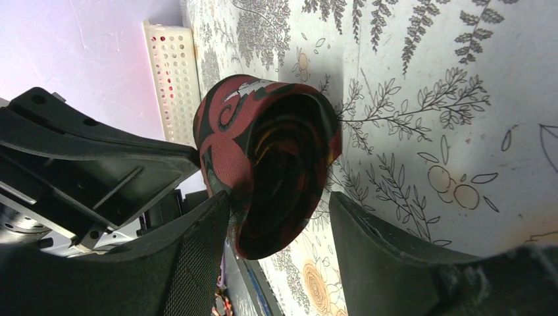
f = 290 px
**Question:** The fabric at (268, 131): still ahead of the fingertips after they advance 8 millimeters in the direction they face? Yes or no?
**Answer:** yes

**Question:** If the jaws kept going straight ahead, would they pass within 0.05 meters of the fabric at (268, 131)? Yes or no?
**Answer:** yes

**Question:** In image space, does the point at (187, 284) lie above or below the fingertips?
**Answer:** below

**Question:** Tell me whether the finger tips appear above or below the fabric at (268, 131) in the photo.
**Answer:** below

